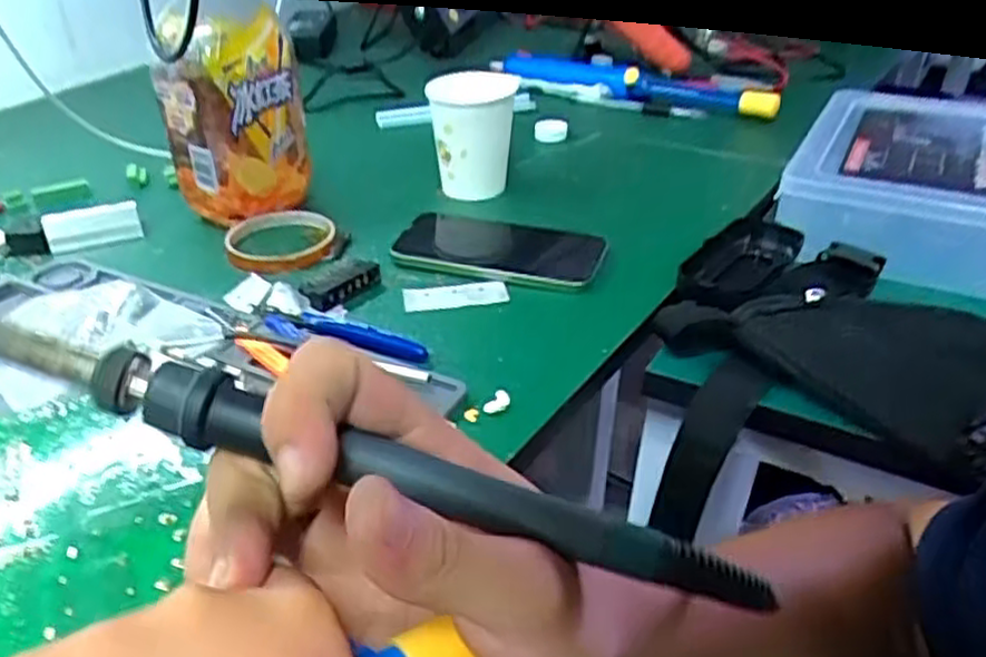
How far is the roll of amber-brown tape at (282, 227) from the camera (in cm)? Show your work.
Edges: (224, 250), (338, 231)
True span ≈ 8.7 cm
Apparent span = sqrt((338 - 224)^2 + (250 - 231)^2) = 116 px
Focal length ≈ 800 px
Depth = focal length * true span / apparent span = 800 * 8.7 / 116 = 60.0 cm
